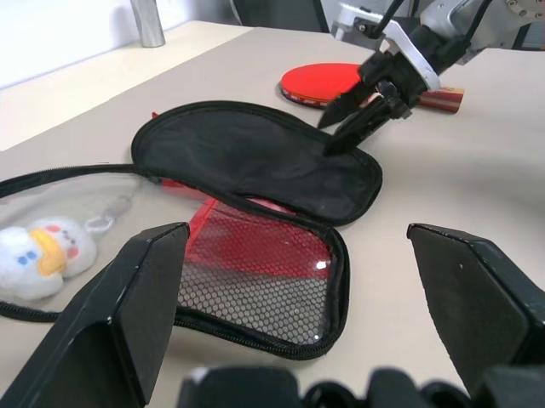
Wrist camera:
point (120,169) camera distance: 0.336 m.
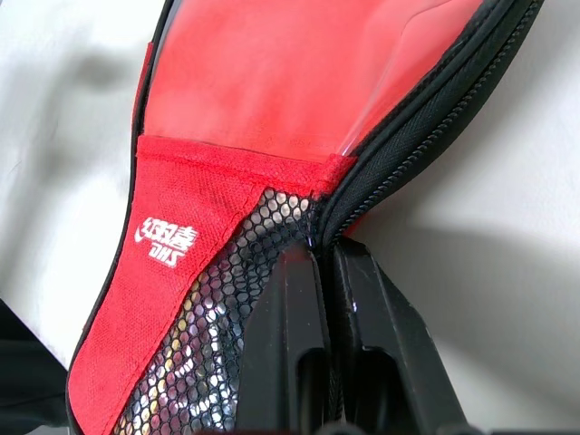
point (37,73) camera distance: 0.320 m.
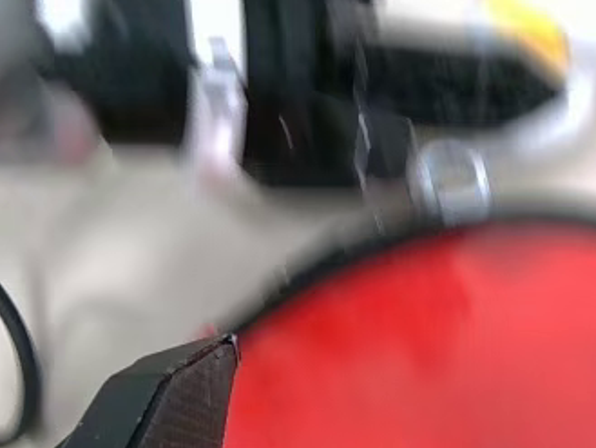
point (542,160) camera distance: 0.234 m.
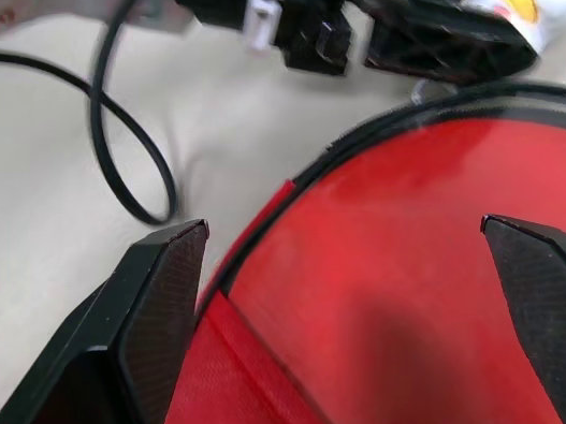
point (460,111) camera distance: 0.182 m.
